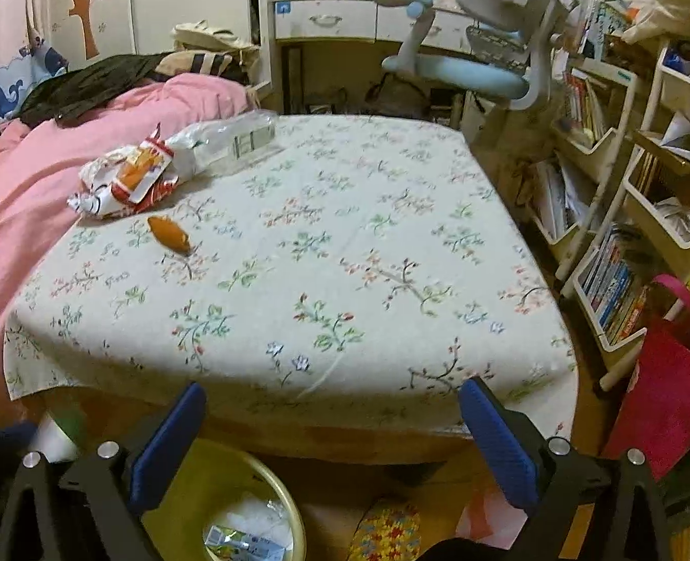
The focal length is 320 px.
Q: the depth at the spot at pixel (404, 359) (meters)?
A: 0.172 meters
Q: Estimate the true distance between the spot at pixel (364, 247) and the spot at pixel (404, 359). (Unit: meters)
A: 0.104 meters
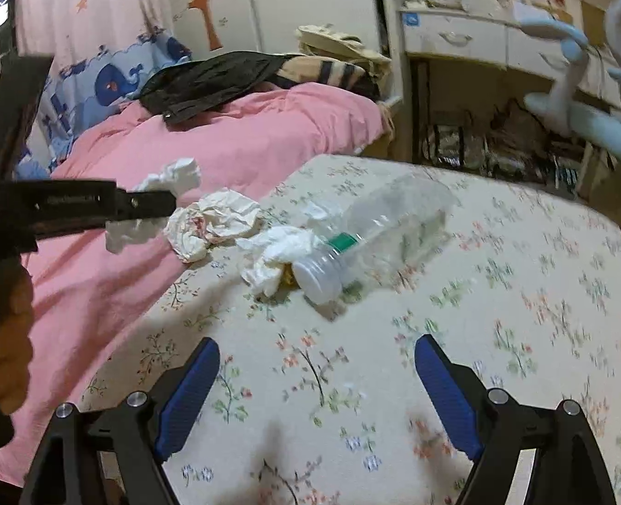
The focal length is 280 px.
Q: the depth at the spot at pixel (281, 125) (meters)?
A: 0.514 meters
Q: Estimate the true distance between the spot at pixel (281, 125) and the spot at pixel (243, 342). (Unit: meters)
A: 0.438 meters
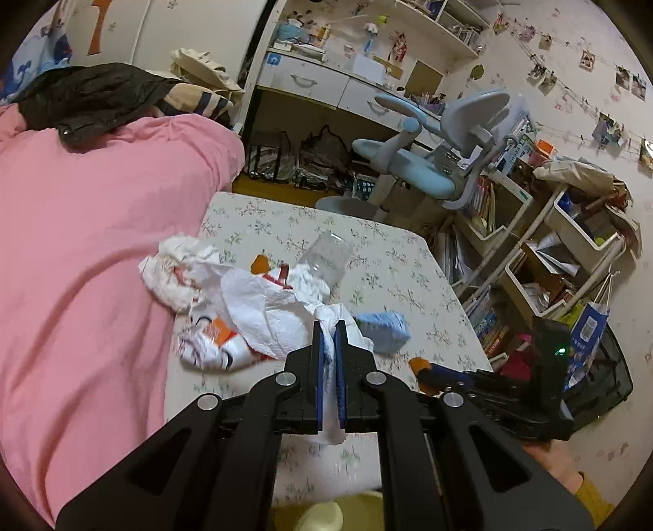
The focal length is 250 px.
Q: the depth at the spot at pixel (210, 370) (meters)?
A: 0.223 meters
Q: Estimate the true distance between the spot at pixel (431, 309) and the spot at pixel (438, 285). (Unit: meters)
A: 0.089 meters
